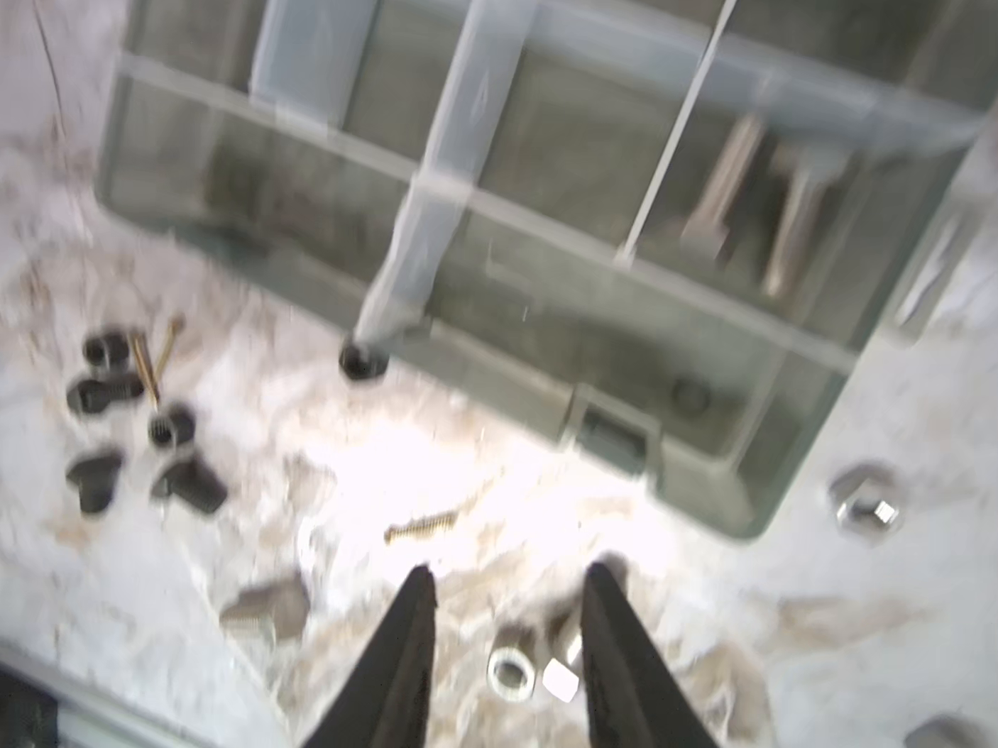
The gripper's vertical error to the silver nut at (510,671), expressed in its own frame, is 16 cm down.
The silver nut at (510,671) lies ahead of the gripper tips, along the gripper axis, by 8 cm.
